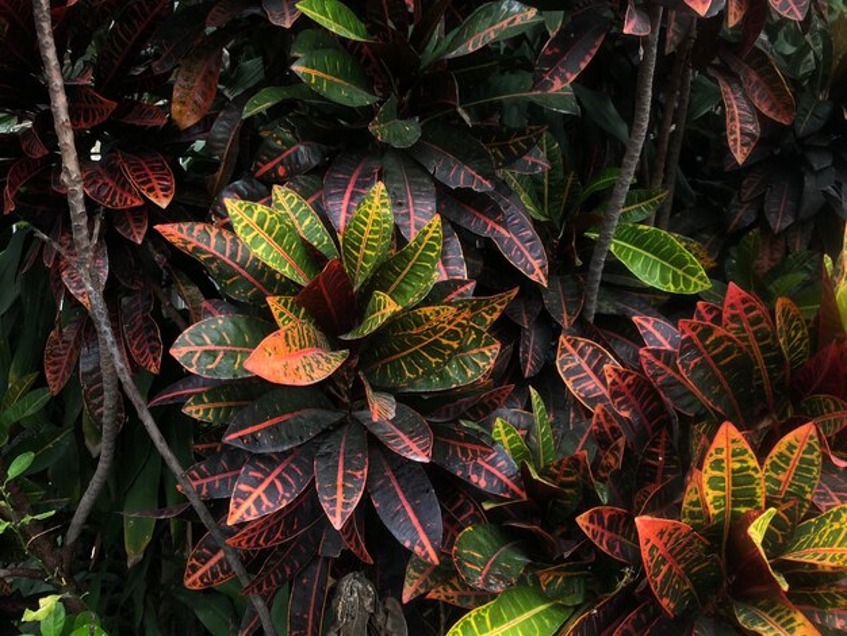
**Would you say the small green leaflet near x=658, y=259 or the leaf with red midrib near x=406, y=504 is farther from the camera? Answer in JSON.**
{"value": "small green leaflet"}

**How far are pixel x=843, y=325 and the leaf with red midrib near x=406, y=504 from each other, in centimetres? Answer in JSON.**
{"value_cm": 61.0}

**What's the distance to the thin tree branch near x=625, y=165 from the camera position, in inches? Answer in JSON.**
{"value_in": 70.9}

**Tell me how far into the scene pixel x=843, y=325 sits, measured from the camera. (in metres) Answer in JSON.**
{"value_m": 1.623}

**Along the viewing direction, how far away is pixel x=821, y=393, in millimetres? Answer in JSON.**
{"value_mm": 1627}

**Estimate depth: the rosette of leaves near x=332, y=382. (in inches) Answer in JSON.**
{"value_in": 66.4}

